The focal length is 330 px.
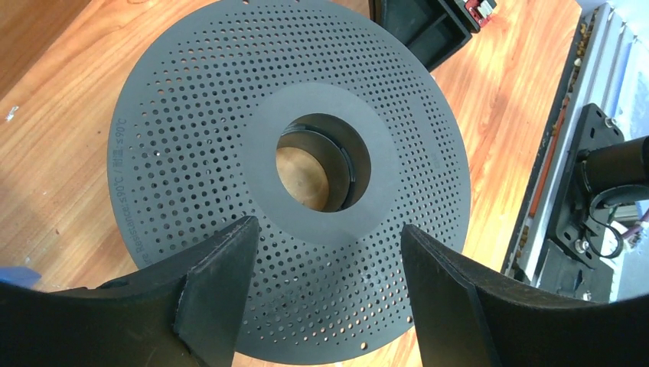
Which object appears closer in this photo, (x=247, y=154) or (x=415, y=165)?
(x=247, y=154)

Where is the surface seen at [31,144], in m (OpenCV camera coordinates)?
(-0.165, -0.023, 0.181)

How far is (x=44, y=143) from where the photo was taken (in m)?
0.18

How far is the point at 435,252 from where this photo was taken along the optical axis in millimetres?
105

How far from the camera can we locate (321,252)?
0.16m

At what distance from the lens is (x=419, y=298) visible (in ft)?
0.39

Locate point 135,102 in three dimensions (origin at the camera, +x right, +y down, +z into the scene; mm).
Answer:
(-86, -37, 144)

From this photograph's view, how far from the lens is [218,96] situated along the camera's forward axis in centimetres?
16.2

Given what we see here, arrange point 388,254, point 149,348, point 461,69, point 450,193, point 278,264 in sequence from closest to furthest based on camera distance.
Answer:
point 149,348 → point 278,264 → point 388,254 → point 450,193 → point 461,69

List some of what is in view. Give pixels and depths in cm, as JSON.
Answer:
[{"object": "top flange", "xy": [190, 138], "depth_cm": 15.4}]

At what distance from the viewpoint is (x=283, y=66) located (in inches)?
6.96

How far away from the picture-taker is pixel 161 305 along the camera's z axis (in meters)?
0.07

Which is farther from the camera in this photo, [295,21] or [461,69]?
[461,69]

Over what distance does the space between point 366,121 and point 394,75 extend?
0.04m

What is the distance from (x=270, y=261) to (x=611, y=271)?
0.40 m

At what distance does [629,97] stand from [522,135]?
24.7 centimetres

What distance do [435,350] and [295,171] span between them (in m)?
0.16

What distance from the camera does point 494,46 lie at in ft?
1.19
